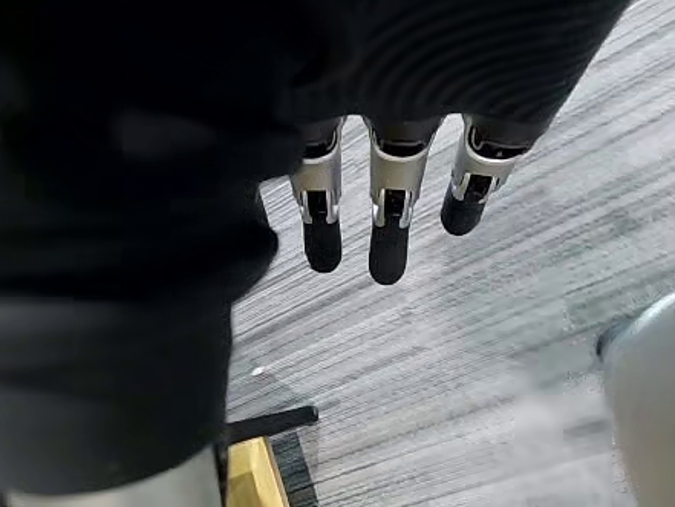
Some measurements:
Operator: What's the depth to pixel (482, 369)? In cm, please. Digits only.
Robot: 53.4
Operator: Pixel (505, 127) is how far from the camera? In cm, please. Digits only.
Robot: 10.2
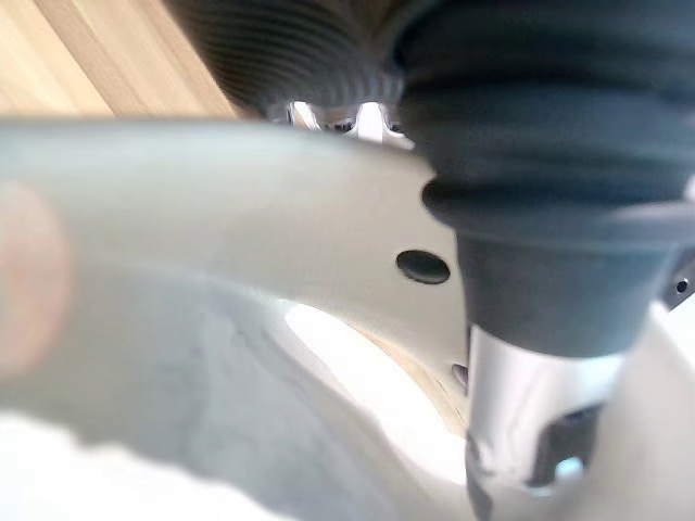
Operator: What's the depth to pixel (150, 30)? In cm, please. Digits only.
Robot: 11.7
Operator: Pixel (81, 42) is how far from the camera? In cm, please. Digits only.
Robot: 11.2
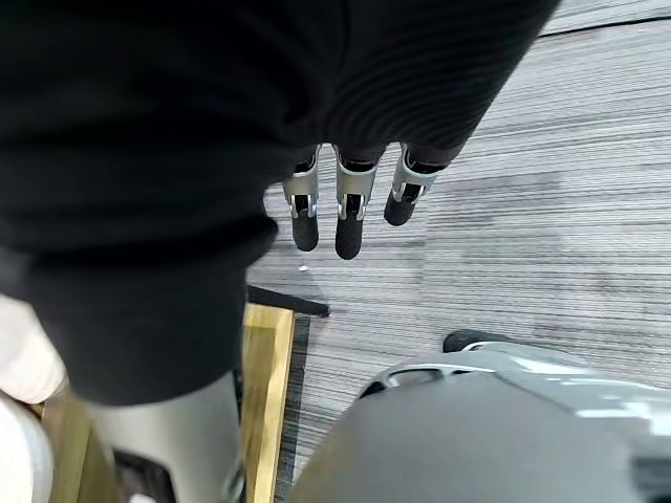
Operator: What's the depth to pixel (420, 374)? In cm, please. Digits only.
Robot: 15.8
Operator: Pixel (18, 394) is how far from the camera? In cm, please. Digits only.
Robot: 22.5
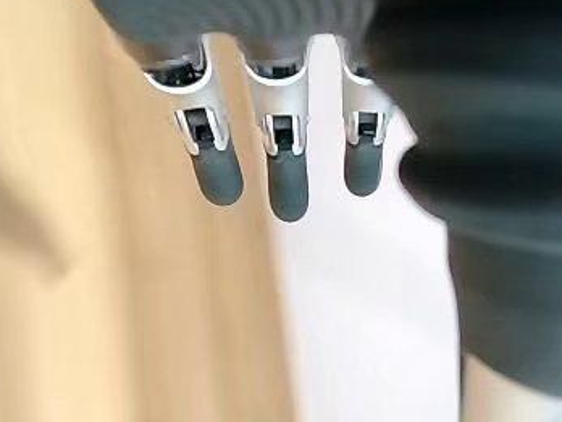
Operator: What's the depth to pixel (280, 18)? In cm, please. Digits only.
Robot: 6.3
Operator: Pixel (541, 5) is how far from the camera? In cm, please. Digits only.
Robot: 4.0
